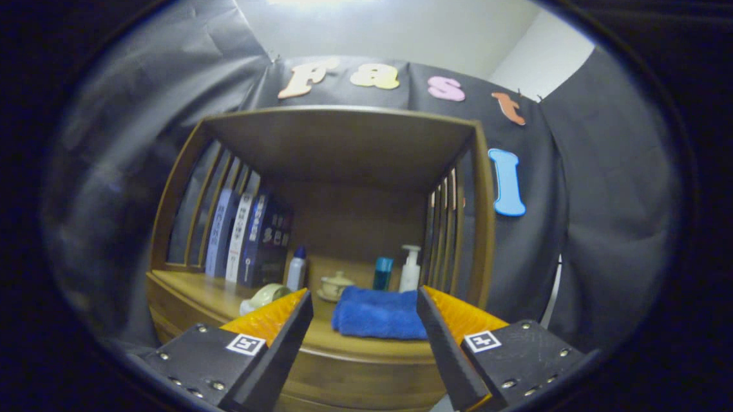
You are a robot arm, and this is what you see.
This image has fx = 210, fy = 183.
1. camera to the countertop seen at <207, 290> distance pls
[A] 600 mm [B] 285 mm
[B] 285 mm
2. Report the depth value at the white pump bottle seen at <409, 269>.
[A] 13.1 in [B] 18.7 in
[B] 18.7 in
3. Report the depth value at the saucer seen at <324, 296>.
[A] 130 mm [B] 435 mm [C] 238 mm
[B] 435 mm
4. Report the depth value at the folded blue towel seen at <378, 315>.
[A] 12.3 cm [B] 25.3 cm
[B] 25.3 cm
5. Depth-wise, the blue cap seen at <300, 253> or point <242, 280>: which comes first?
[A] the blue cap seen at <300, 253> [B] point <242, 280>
[B] point <242, 280>
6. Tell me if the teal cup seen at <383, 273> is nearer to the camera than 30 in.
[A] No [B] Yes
[B] Yes
